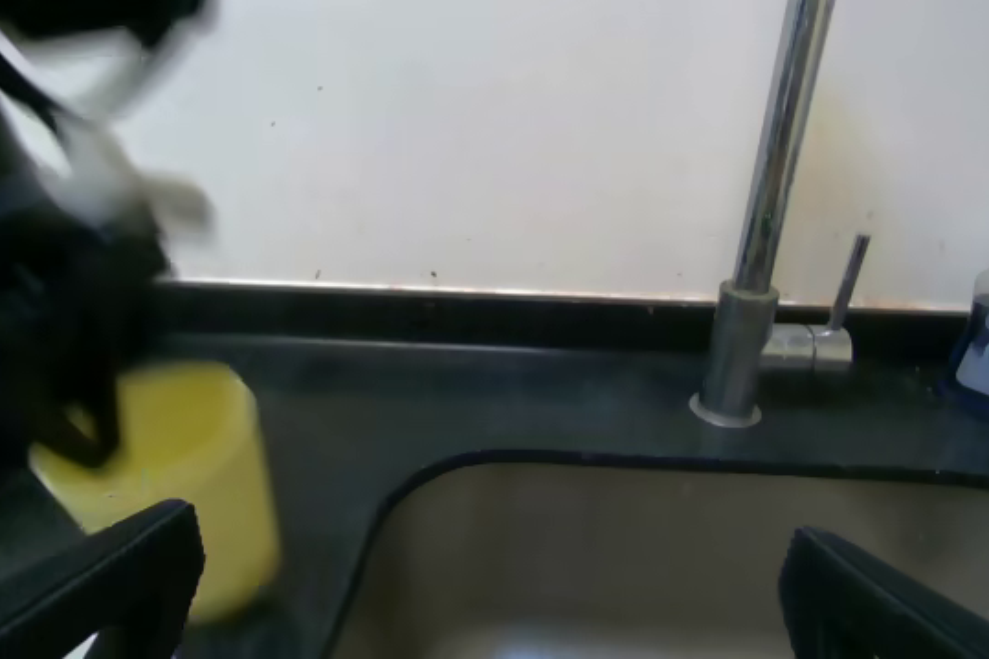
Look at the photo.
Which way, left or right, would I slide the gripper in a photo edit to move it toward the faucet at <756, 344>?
Right

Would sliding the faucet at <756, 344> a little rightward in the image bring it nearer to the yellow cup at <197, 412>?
No

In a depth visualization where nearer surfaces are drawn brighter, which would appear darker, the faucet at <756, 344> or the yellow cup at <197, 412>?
The faucet

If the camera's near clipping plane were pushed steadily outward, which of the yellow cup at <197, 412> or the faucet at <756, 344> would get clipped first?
The yellow cup

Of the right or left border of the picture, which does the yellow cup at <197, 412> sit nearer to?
Left

